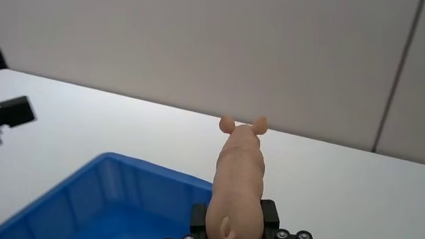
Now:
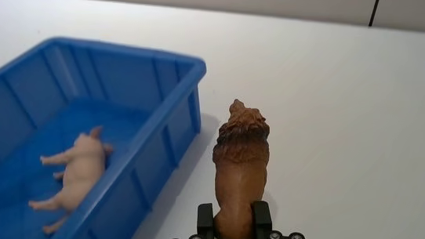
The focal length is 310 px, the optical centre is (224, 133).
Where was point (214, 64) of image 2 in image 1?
hidden
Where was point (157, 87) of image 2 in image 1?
[187, 205]
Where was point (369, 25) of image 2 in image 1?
[372, 151]
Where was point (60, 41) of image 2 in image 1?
[112, 156]
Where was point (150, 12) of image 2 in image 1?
[181, 116]
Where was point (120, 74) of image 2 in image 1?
[157, 189]
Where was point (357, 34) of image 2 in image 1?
[361, 158]
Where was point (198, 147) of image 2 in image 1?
out of view
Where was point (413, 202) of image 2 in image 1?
out of view
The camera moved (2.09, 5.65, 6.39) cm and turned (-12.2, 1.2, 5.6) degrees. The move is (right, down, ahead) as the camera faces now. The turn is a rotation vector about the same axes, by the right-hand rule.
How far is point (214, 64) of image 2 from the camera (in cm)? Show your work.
In image 1: hidden, so can't triangulate
Estimated depth ≈ 40.5 cm
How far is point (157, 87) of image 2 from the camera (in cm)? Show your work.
In image 1: (187, 205)
Lens distortion: small
Corrected for the turn = (187, 205) rotated by (12.2, -1.2, -5.6) degrees = (185, 141)
Parallax in y = 141 - 87 = 54 px
Pixels from centre = 141 - 133 = 8 px
Depth = (focal length * move down - pixels from centre * move ahead) / parallax = (310 * 5.65 - 8 * 6.39) / 54 = (1751.5 - 51.12) / 54 = 1700.38 / 54 = 31.5 cm
